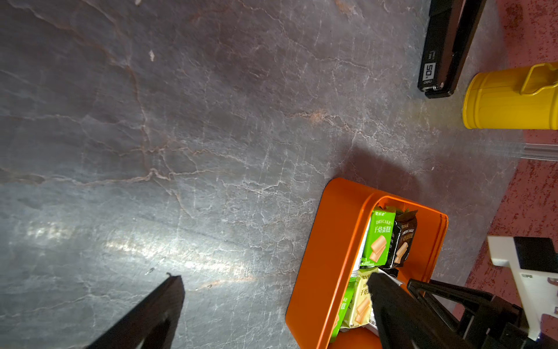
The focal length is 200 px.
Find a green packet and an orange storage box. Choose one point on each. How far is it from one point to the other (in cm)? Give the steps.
Green packet: at (378, 238), depth ≈ 24.4 cm
Orange storage box: at (349, 201), depth ≈ 19.7 cm
Offset in the image plane ≈ 7.3 cm
Depth offset = 24.4 − 19.7 = 4.7 cm
Total distance = √(offset in the image plane² + depth offset²) = √(7.3² + 4.7²) = 8.7 cm
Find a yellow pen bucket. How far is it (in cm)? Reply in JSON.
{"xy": [495, 91], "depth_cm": 30.7}
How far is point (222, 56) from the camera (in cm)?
14.7
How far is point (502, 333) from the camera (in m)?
0.21
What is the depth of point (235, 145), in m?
0.17
